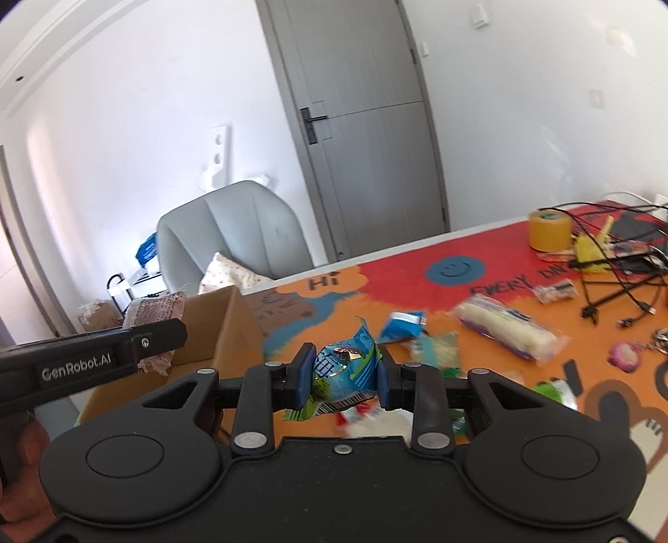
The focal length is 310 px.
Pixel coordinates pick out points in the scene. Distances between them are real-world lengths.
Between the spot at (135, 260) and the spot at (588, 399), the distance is 251.1 cm.
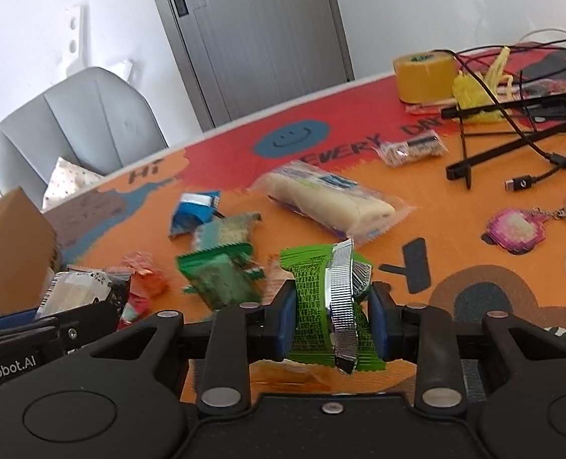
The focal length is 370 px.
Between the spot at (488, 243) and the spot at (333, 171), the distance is 17.2 cm.
